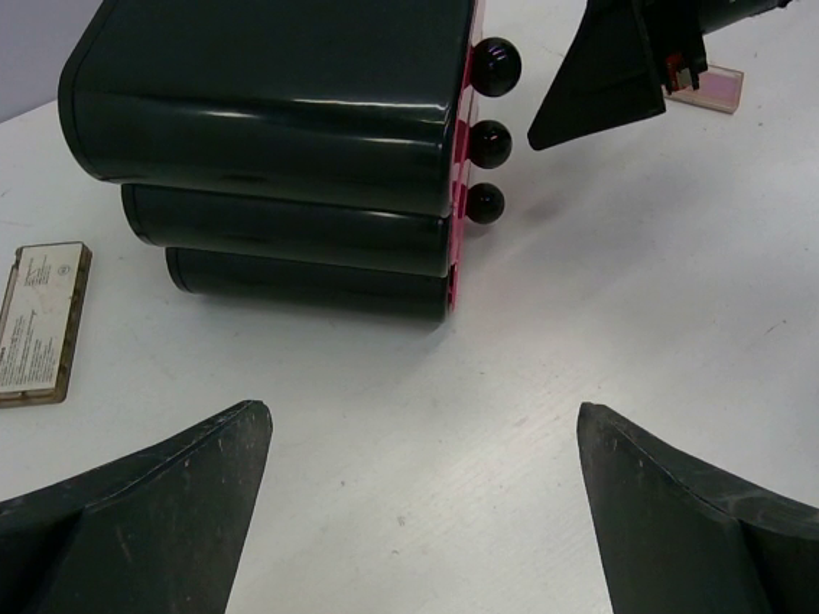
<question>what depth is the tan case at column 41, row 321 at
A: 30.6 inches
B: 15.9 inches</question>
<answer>B</answer>
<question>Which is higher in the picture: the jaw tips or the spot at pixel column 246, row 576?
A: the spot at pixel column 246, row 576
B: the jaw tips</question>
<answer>B</answer>
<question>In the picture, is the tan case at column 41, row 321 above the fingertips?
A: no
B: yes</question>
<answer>B</answer>
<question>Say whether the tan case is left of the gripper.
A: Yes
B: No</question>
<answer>A</answer>
